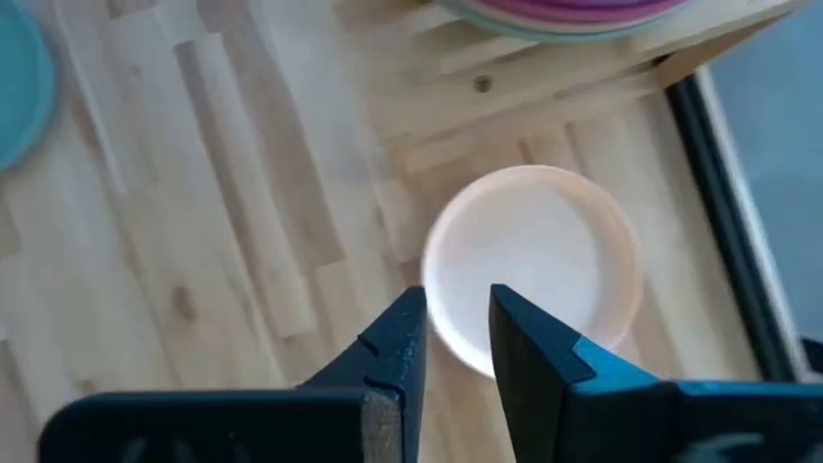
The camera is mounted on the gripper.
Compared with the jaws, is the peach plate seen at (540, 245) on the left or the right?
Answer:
right
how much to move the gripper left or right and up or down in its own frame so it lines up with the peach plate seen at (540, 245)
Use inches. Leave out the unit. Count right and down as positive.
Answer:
(3.9, 3.4)
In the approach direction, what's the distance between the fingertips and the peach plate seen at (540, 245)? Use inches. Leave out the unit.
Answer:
9.9
